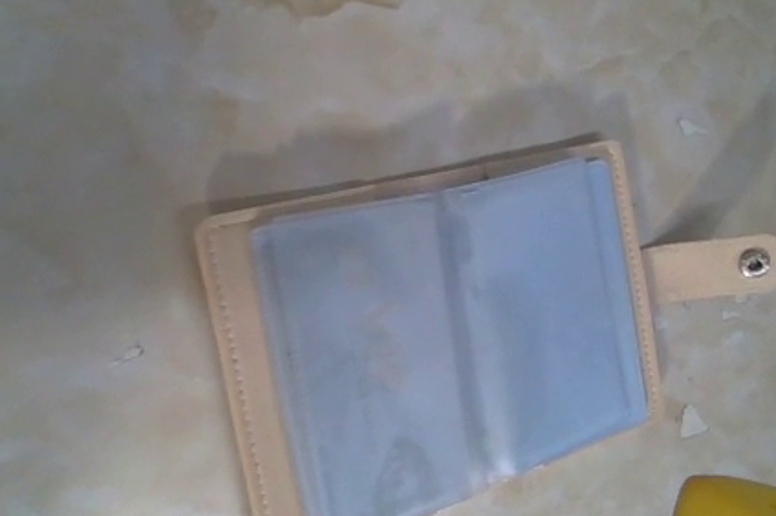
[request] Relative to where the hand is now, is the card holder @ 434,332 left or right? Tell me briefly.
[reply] The card holder @ 434,332? right.
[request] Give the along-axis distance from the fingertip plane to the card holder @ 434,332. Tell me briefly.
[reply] Roughly 11.7 cm.
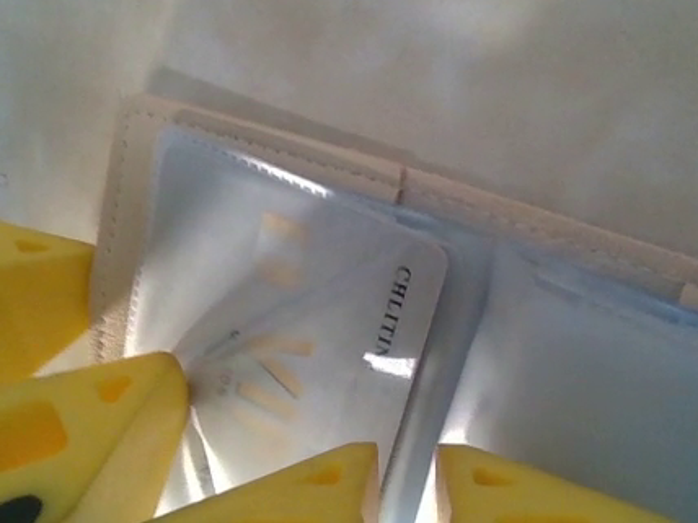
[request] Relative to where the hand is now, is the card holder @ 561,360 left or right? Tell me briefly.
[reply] The card holder @ 561,360? right.
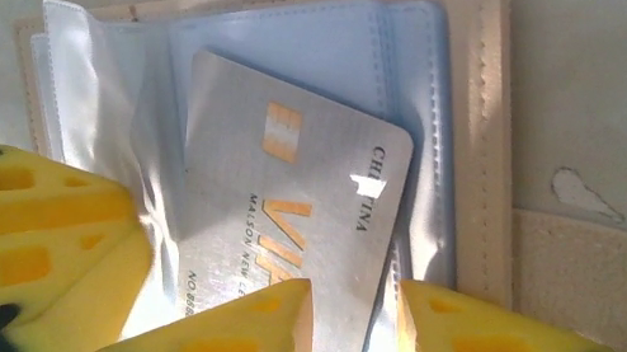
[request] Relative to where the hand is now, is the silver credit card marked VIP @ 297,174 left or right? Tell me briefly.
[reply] The silver credit card marked VIP? left.
